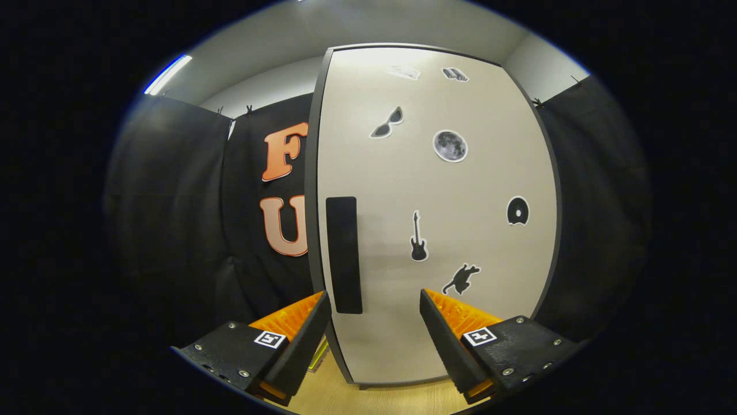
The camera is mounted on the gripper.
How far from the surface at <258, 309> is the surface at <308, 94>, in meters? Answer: About 1.477 meters apart.
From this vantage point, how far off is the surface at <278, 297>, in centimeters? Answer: Looks like 86.6 centimeters.
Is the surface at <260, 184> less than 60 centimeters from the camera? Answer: No
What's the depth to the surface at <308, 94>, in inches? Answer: Close to 31.6 inches.
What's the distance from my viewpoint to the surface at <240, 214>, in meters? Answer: Estimated at 0.859 meters.
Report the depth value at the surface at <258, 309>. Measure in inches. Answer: I'd say 33.7 inches.
